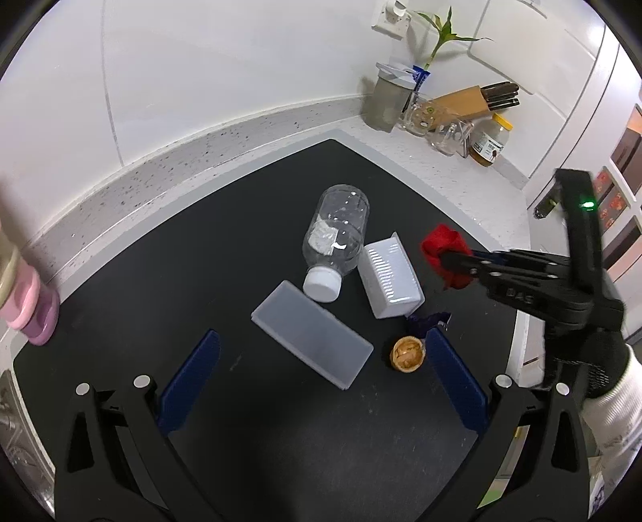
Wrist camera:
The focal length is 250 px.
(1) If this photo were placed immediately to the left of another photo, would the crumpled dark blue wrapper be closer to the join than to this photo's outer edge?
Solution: yes
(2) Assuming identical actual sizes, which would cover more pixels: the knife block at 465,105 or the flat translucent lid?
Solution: the flat translucent lid
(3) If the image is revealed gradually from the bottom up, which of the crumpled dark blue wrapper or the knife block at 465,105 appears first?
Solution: the crumpled dark blue wrapper
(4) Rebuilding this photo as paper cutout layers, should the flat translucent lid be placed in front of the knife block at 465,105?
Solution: yes
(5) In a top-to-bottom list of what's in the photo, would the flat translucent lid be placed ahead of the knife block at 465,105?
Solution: no
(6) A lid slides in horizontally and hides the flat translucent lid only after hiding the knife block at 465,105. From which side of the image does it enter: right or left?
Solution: right
